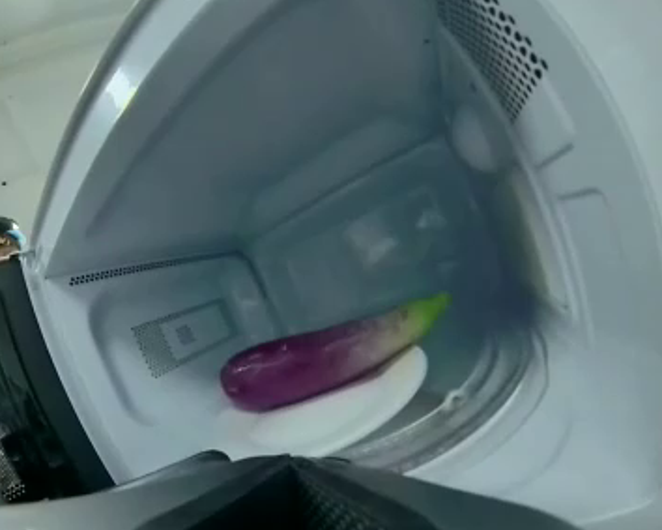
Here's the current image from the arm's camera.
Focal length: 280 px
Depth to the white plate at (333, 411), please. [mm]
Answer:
144 millimetres
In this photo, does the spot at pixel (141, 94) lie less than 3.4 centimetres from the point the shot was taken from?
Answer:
no
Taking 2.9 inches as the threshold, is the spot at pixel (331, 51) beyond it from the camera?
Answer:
yes
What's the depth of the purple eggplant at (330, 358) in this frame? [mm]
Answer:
157 millimetres
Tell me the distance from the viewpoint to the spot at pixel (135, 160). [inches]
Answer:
4.4 inches
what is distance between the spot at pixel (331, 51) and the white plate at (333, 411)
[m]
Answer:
0.177 metres
